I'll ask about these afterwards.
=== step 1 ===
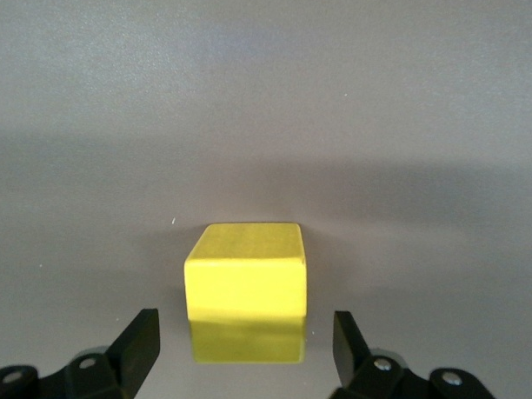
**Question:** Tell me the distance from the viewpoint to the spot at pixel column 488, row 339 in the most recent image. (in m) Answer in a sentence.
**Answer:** From the lens, the spot at pixel column 488, row 339 in the most recent image is about 0.193 meters away.

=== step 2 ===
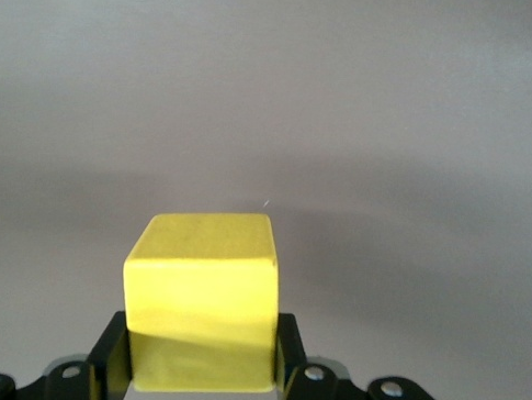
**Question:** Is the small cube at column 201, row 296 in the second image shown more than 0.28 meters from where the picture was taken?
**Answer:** no

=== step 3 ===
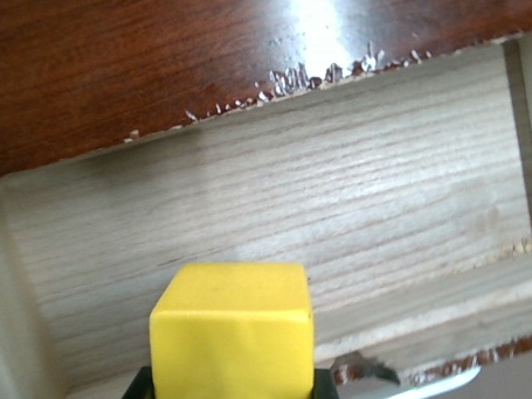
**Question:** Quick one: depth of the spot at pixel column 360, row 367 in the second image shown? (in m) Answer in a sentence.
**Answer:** Measured from the camera, the spot at pixel column 360, row 367 in the second image shown is 0.347 meters away.

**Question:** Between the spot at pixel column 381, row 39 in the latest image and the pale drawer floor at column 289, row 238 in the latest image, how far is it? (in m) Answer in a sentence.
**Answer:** Measured in 3D, the distance from the pale drawer floor at column 289, row 238 in the latest image to the spot at pixel column 381, row 39 in the latest image is 0.124 meters.

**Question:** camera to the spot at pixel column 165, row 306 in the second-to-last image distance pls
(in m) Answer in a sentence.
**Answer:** The spot at pixel column 165, row 306 in the second-to-last image has a depth from the camera of 0.138 meters.

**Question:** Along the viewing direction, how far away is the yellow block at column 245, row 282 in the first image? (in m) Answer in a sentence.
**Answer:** In camera coordinates, the yellow block at column 245, row 282 in the first image has a depth of 0.138 meters.

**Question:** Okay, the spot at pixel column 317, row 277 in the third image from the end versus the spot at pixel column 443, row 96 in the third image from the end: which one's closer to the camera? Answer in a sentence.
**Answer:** Of the spot at pixel column 317, row 277 in the third image from the end and the spot at pixel column 443, row 96 in the third image from the end, the lower depth value goes to the spot at pixel column 443, row 96 in the third image from the end.

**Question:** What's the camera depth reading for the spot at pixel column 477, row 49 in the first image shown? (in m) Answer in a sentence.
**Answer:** The estimated depth of the spot at pixel column 477, row 49 in the first image shown from the camera is 0.157 meters.

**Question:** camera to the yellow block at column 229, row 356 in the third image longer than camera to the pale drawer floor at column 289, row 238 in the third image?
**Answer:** no

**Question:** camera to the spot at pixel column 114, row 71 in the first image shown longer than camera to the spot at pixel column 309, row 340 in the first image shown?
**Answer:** no

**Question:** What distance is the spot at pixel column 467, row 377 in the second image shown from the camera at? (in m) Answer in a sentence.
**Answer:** Measured from the camera, the spot at pixel column 467, row 377 in the second image shown is 0.350 meters away.

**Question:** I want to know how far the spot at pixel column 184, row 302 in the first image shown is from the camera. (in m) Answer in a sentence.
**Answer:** The spot at pixel column 184, row 302 in the first image shown appears at a camera distance of 0.195 meters.

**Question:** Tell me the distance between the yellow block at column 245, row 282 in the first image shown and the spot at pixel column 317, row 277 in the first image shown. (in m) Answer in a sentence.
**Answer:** The 3D distance between the yellow block at column 245, row 282 in the first image shown and the spot at pixel column 317, row 277 in the first image shown comes to 0.063 meters.

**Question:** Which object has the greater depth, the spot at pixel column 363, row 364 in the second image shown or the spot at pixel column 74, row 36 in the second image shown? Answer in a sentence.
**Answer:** Of the spot at pixel column 363, row 364 in the second image shown and the spot at pixel column 74, row 36 in the second image shown, the one farther from the camera is the spot at pixel column 363, row 364 in the second image shown.

